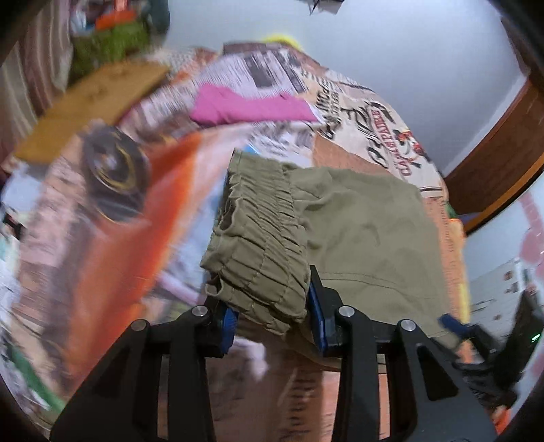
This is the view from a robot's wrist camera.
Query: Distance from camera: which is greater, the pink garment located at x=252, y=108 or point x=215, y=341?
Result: the pink garment located at x=252, y=108
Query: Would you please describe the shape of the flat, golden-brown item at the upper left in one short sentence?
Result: It is a long, flat, roughly rectangular strip.
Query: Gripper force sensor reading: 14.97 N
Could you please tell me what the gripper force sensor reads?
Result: 14.97 N
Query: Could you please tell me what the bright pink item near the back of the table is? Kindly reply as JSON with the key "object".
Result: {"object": "piece of fabric"}
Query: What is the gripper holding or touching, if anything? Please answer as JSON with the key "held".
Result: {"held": "greyish-green fabric"}
